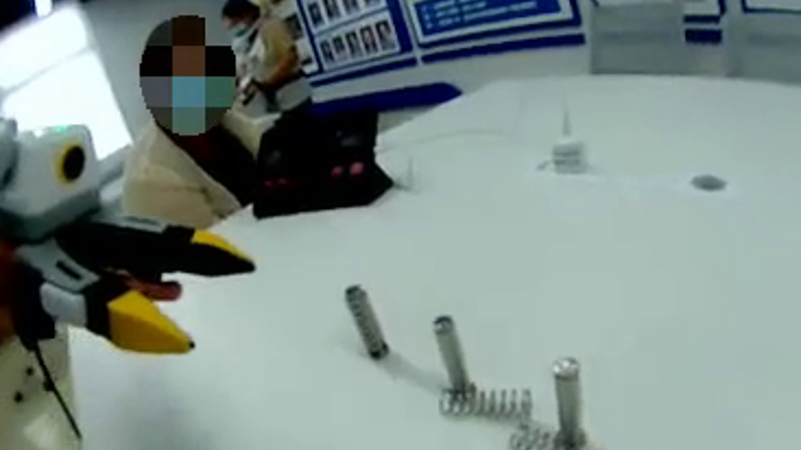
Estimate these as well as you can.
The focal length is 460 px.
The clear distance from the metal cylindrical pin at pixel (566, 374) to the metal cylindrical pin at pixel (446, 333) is 6.8 cm.
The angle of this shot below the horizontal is 23°.
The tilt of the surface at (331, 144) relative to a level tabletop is 54°.
